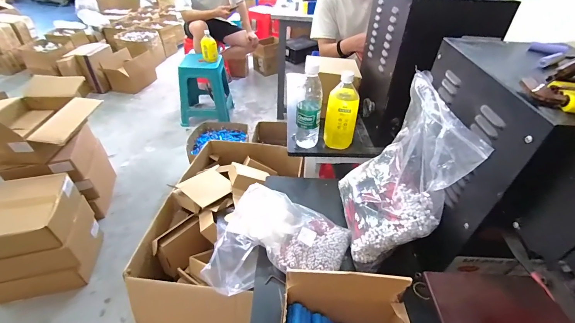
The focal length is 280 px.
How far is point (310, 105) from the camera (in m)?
0.725
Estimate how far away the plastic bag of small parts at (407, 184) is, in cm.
55.7
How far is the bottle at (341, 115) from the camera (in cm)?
75.9
